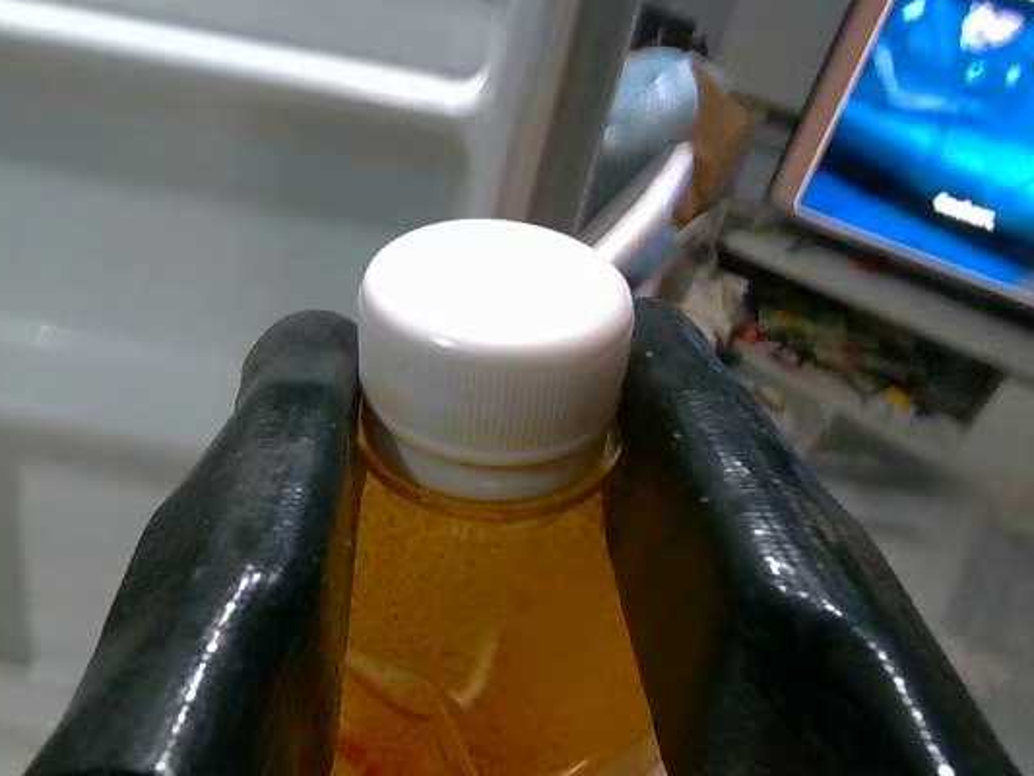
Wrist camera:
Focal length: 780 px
For the white cap, the width is 2.5 centimeters.
From the lens, the white cap is about 7.1 centimeters away.
